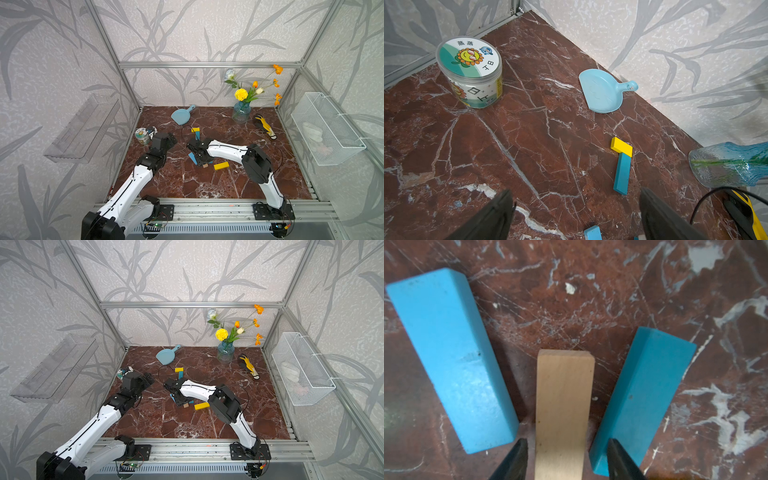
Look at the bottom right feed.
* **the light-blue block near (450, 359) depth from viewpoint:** 7.3 centimetres
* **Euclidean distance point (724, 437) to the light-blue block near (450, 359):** 19.5 centimetres
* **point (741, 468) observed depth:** 14.6 centimetres
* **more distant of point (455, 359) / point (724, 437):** point (724, 437)
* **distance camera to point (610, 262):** 8.5 centimetres
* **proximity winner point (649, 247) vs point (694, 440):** point (649, 247)
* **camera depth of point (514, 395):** 9.6 centimetres
